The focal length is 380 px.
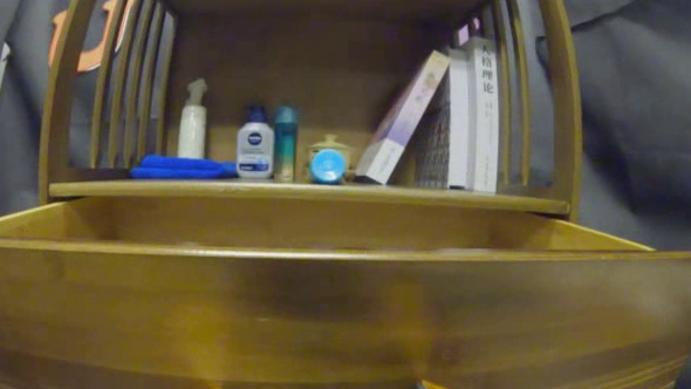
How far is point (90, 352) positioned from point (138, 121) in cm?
50.2

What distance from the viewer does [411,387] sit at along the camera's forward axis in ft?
0.45

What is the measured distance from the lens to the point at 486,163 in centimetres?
52.2

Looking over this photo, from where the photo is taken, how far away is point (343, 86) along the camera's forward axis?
67.7 cm

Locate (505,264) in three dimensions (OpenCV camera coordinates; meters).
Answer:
(0.063, 0.029, 0.138)

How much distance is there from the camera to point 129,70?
472 millimetres

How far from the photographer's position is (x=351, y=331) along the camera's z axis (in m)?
0.13

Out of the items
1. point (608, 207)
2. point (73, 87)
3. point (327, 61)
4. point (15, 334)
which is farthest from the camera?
point (608, 207)

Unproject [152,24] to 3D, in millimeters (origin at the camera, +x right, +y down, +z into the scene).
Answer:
(-303, -339, 517)

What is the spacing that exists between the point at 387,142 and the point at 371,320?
408 mm

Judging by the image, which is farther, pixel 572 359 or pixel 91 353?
pixel 572 359

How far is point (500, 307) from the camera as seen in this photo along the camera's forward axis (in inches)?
5.51

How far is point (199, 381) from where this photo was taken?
0.416 feet

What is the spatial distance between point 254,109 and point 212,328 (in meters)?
0.56

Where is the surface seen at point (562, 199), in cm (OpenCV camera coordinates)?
(23.4, -0.3, 36.9)

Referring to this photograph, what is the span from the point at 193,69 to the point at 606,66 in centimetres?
95.5

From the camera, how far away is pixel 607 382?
15.7cm

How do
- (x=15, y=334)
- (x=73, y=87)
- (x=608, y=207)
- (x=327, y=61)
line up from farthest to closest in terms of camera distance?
(x=608, y=207) → (x=327, y=61) → (x=73, y=87) → (x=15, y=334)

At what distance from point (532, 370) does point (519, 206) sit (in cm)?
24.1

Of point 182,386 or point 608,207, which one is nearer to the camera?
point 182,386

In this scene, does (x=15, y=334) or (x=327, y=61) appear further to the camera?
(x=327, y=61)

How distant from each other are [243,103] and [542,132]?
2.710 ft

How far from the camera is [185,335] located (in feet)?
0.41
